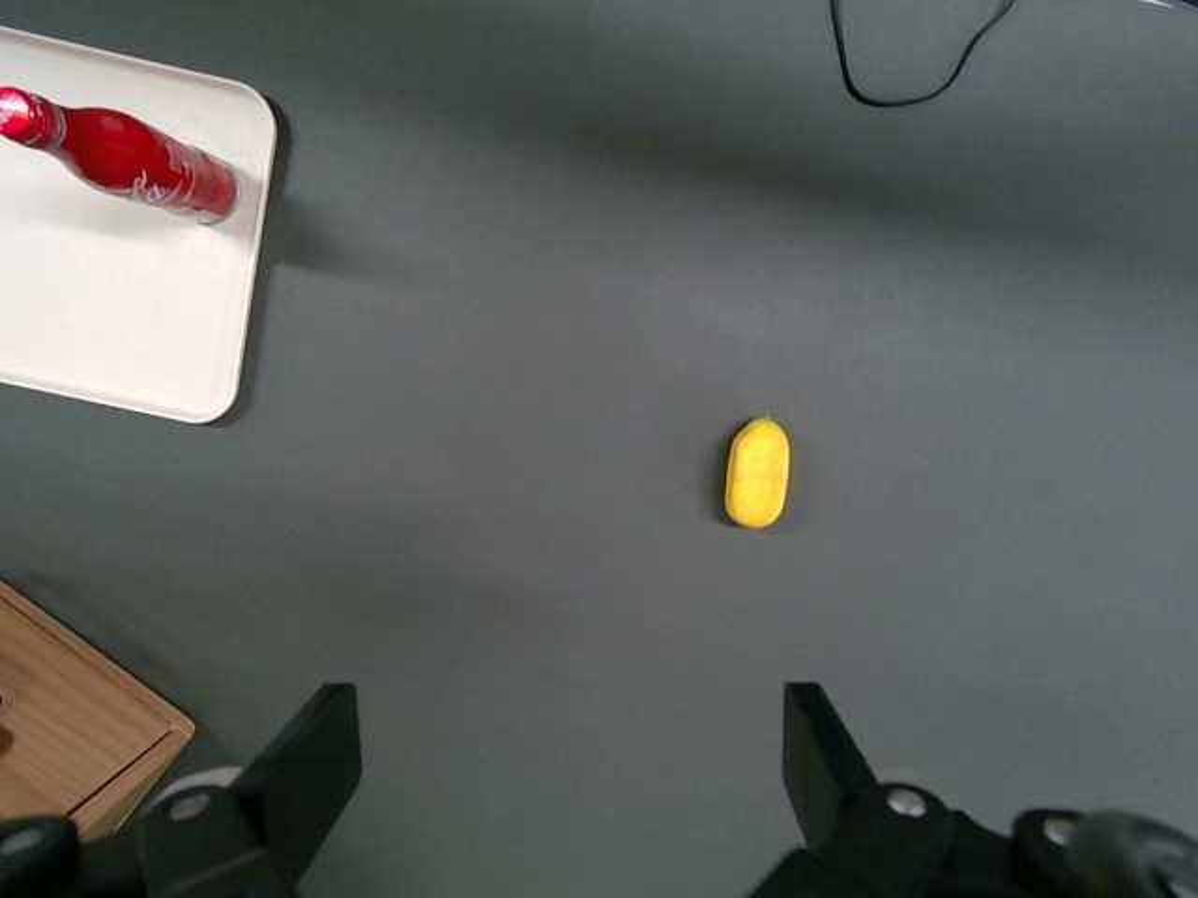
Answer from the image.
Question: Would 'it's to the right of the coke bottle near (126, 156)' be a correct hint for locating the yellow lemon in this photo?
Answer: yes

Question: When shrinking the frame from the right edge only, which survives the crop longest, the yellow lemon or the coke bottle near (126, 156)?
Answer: the coke bottle

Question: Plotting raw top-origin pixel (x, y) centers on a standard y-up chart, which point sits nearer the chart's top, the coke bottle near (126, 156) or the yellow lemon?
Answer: the yellow lemon

